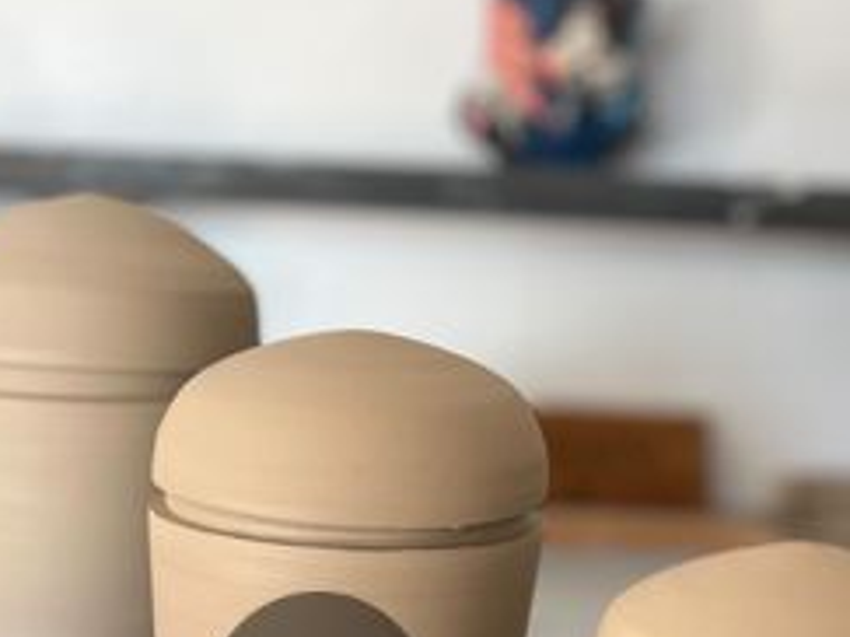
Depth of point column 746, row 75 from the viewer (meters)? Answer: 1.72 m.
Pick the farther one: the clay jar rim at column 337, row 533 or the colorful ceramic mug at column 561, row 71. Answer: The colorful ceramic mug.
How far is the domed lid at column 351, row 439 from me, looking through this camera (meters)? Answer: 0.81 m.
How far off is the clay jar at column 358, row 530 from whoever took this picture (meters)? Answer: 0.81 m.
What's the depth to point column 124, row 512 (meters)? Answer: 0.96 m.
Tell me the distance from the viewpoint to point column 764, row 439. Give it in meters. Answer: 1.84 m.
